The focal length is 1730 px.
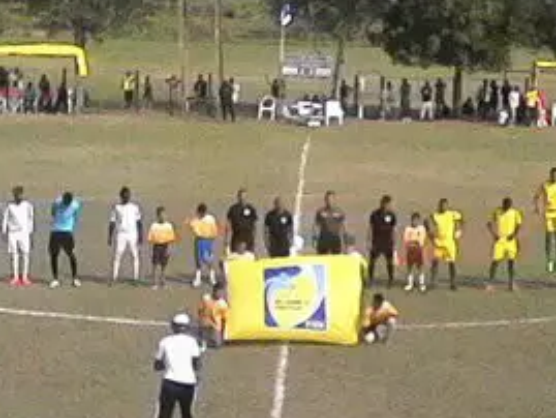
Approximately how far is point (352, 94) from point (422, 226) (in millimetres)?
35055

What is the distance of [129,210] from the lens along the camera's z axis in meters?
23.2

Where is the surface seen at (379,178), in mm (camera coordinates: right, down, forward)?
(2105, -623, 35966)

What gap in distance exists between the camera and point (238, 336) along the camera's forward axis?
63.6 feet

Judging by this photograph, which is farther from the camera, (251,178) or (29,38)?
(29,38)

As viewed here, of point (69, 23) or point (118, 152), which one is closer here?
point (118, 152)

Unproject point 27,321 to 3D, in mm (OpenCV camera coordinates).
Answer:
(-2910, 1314, 20499)

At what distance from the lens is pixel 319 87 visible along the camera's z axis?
65.2 m

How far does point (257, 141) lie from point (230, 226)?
67.0ft

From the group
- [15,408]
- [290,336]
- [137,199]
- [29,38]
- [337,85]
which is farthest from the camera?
[29,38]

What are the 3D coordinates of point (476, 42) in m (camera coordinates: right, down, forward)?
(5.96, -5.00, 51.80)

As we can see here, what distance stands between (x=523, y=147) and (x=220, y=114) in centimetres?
1101

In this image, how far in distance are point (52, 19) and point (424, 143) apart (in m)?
20.7

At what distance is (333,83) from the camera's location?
178 ft

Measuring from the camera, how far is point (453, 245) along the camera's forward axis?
75.0 ft

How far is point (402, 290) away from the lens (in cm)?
2303

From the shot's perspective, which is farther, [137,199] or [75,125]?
[75,125]

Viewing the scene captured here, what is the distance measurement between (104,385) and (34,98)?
36940 millimetres

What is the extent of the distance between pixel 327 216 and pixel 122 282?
10.1 feet

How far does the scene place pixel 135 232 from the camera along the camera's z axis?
23335mm

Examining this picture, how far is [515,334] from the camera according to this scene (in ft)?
65.9

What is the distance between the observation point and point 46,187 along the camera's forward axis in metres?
34.4

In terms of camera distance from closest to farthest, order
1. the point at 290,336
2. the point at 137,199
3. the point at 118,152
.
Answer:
the point at 290,336
the point at 137,199
the point at 118,152
